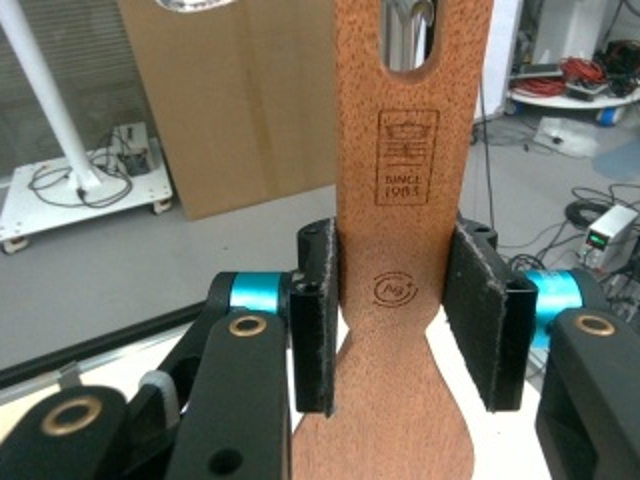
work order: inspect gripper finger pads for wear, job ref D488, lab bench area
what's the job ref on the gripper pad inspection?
the job ref is D488.

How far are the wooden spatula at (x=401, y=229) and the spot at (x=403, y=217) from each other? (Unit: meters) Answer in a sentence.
The estimated distance from the spot at (x=403, y=217) to the wooden spatula at (x=401, y=229) is 0.003 m.

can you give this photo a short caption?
robot gripper holding a wooden spatula in a lab

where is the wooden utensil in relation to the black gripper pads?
between the two pads

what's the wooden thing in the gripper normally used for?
it's normally used for stirring and flipping food while cooking.

